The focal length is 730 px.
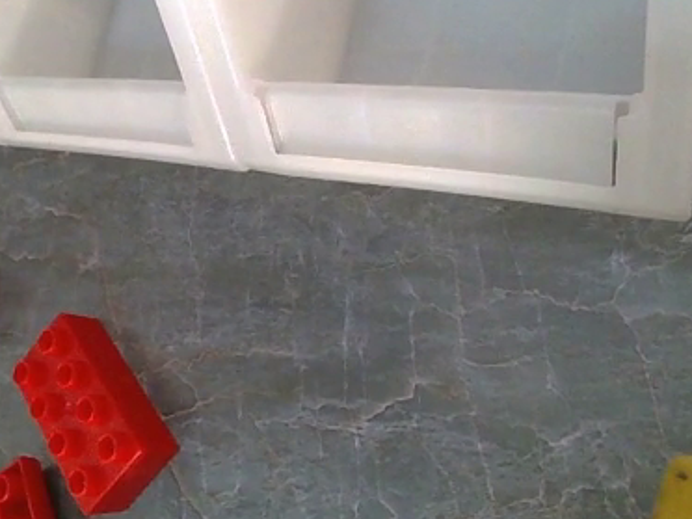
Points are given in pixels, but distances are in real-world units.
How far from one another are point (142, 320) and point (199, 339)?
28 mm

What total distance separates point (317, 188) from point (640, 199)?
106 mm

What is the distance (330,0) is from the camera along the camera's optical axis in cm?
22.6

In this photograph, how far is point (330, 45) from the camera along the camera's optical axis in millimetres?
230

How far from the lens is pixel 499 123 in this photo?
0.169 m

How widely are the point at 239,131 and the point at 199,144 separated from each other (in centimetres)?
1.8

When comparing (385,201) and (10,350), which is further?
(10,350)

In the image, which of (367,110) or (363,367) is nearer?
(367,110)

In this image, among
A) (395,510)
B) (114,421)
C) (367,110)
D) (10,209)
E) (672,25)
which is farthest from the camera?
(10,209)

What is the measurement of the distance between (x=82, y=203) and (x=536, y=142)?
193 mm

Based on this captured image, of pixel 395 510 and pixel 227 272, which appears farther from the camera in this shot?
pixel 227 272

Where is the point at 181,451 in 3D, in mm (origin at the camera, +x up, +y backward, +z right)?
(-64, -243, -55)

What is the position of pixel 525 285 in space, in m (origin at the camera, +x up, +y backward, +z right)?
(-0.007, -0.202, 0.048)

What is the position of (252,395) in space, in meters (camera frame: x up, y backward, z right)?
(-0.043, -0.235, -0.030)

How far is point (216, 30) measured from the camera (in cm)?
18.5

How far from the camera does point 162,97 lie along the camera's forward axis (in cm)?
21.5

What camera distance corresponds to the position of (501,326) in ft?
0.666

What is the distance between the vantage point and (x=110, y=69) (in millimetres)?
292

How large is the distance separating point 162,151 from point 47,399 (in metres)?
0.094

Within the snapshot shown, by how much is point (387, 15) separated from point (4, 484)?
20.9cm

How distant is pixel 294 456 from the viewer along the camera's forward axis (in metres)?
0.224

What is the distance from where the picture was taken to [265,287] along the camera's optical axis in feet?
0.788

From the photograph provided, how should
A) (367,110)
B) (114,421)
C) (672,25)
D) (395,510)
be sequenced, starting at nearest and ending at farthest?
(672,25) < (367,110) < (395,510) < (114,421)
